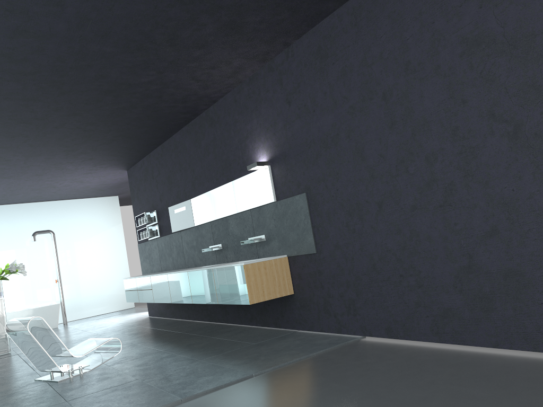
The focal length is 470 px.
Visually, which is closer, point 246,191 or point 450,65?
point 450,65

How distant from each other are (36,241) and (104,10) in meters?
11.4

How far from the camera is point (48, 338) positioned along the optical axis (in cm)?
617

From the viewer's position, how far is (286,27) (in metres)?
5.63

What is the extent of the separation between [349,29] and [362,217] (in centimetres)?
212

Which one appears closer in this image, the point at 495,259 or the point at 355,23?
the point at 495,259

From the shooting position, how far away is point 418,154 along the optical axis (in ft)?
15.3

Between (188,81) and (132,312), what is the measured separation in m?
8.97

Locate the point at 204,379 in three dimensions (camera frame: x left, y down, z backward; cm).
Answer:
(70, 172, -488)

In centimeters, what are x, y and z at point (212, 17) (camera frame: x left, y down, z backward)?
(64, -213, -508)

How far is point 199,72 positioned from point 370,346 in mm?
4236

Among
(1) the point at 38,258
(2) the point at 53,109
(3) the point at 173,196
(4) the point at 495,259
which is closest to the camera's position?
(4) the point at 495,259

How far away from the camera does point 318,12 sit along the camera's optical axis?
5.40 m

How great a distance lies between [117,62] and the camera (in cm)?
580

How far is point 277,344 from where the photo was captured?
5979mm

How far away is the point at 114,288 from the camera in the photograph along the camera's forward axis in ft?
50.1

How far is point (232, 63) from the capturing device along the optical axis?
6.43 meters

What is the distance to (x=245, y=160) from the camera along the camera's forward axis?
7359 millimetres

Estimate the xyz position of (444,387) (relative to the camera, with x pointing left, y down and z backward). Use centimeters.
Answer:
(-130, 131, -353)

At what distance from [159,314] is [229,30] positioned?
25.2 ft

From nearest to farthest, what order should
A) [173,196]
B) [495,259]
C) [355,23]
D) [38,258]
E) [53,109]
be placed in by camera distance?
[495,259]
[355,23]
[53,109]
[173,196]
[38,258]

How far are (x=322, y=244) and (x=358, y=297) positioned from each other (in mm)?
845

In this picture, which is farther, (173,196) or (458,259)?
(173,196)
